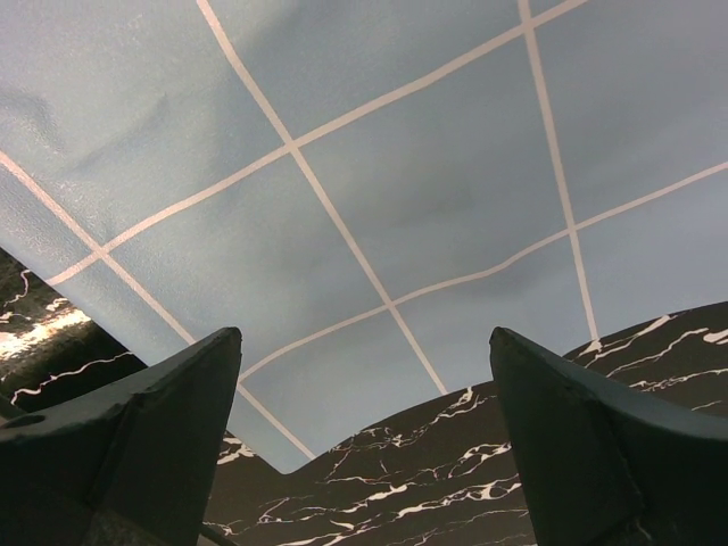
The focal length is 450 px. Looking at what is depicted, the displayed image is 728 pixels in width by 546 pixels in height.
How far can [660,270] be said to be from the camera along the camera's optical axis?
200 millimetres

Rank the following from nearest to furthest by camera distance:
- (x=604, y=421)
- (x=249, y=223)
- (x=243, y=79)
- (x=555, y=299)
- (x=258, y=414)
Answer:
1. (x=604, y=421)
2. (x=243, y=79)
3. (x=249, y=223)
4. (x=555, y=299)
5. (x=258, y=414)

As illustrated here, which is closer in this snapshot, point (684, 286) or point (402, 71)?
point (402, 71)

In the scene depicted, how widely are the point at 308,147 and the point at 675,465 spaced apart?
132 mm

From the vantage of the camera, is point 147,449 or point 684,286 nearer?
point 147,449

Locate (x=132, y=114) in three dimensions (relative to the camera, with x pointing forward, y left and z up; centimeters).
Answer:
(14.1, 7.5, 5.2)

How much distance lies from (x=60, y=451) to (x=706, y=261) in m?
0.24

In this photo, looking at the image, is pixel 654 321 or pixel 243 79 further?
pixel 654 321

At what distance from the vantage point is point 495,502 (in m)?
0.33

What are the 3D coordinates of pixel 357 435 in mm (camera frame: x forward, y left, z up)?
(259, 6, -92)

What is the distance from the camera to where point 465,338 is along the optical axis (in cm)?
21.7

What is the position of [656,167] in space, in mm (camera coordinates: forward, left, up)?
(169, -110, 42)

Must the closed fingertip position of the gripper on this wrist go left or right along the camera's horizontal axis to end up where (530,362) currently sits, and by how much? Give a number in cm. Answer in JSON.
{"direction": "right", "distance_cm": 4.3}

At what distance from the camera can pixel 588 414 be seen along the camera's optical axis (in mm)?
83

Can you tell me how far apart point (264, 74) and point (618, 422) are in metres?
0.13

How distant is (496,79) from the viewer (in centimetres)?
14.4

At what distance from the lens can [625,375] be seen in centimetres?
24.6

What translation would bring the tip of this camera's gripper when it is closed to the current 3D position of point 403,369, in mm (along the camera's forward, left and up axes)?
(77, -19, -27)

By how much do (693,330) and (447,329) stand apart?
5.16 inches

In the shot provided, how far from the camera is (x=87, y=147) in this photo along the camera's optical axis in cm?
14.6

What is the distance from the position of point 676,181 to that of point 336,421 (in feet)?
0.65

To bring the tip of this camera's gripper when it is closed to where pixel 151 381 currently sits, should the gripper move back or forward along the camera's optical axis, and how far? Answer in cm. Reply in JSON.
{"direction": "back", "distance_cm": 5.3}

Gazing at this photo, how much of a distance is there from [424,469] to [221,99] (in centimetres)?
24.8

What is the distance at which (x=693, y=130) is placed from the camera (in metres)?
0.16

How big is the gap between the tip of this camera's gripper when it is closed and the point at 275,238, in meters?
0.06

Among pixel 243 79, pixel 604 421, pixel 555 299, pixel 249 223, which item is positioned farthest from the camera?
pixel 555 299

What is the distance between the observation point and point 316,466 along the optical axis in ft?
0.91
